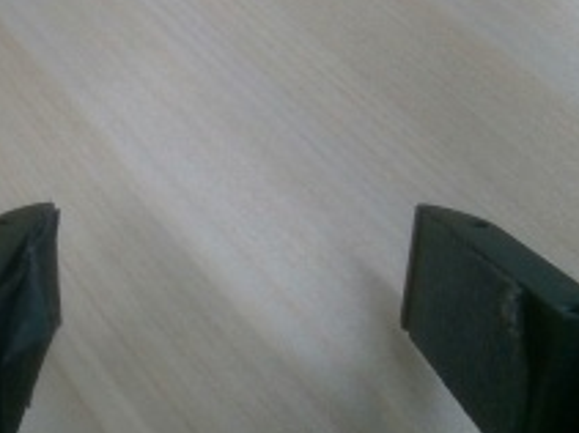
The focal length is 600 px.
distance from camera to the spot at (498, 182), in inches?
5.3 in

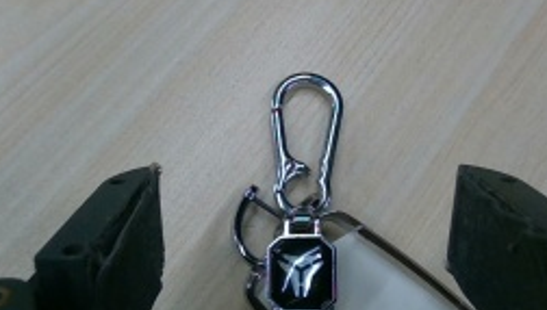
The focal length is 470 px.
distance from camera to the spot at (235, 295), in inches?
5.1 in

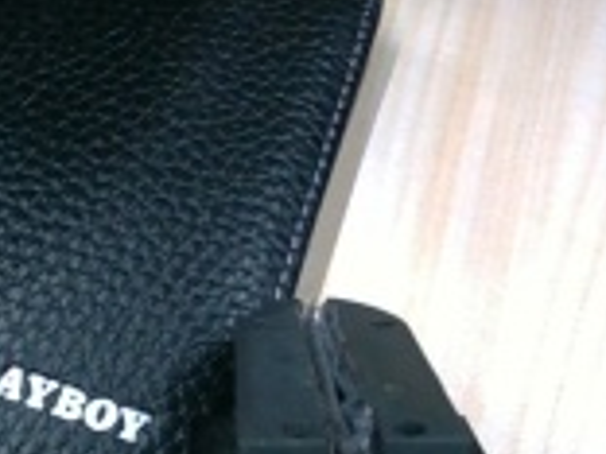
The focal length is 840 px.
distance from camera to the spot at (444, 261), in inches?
5.2 in

